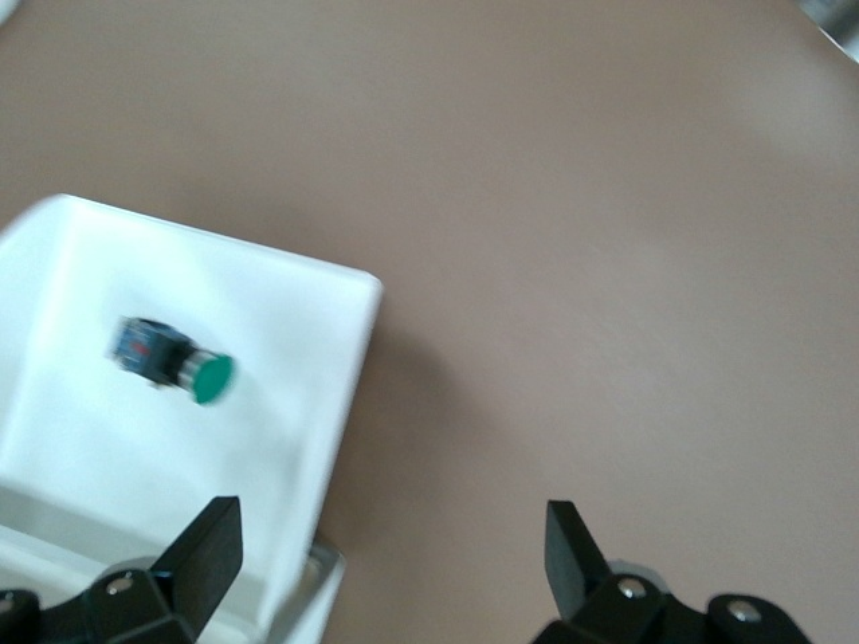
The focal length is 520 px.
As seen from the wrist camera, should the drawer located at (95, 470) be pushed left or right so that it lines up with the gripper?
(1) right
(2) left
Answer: (1)
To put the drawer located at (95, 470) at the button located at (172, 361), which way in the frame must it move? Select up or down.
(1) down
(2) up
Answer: (2)
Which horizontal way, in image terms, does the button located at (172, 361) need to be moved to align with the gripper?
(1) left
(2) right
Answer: (2)
